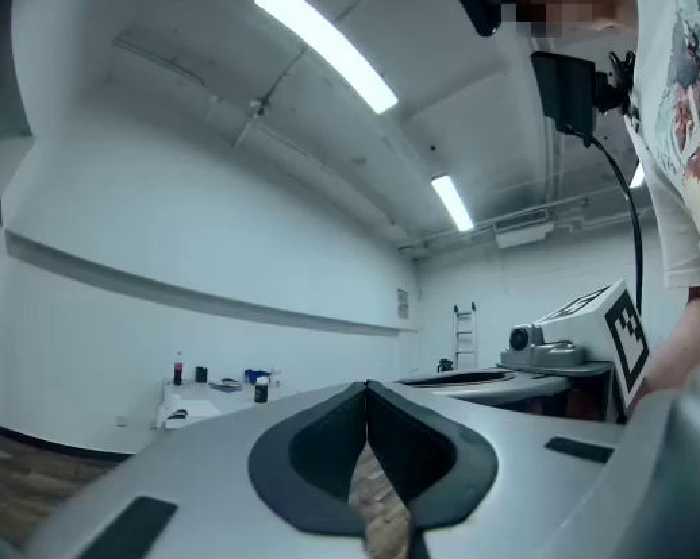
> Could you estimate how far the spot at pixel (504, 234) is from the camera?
~271.5 centimetres
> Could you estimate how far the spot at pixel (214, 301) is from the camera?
~166.3 centimetres
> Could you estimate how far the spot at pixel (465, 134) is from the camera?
~187.9 centimetres
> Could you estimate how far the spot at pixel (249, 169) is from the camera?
~195.2 centimetres
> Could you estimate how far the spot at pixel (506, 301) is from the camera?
~303.5 centimetres
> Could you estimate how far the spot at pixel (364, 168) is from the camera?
~243.8 centimetres
